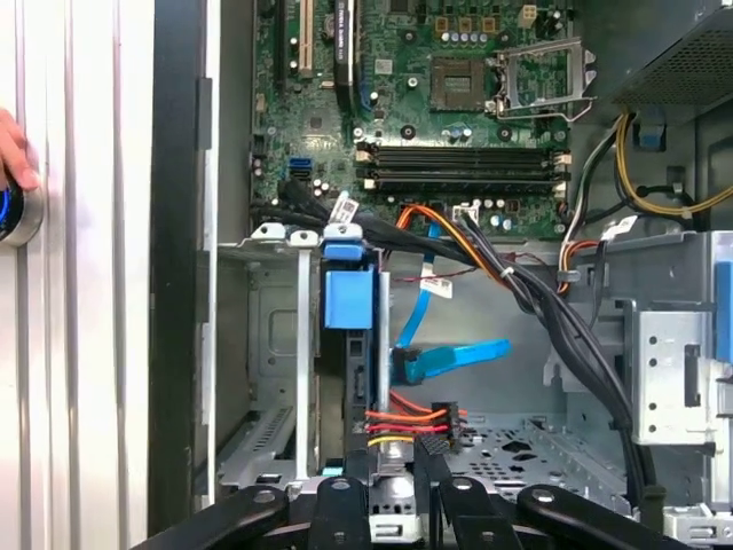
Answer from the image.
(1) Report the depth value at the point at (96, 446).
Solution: 368 mm
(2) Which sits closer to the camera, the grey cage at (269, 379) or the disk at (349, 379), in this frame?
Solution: The disk
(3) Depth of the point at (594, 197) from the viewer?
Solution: 359 mm
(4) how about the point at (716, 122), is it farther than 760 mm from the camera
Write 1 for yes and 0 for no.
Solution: 0
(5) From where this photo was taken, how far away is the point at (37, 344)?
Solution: 367 mm
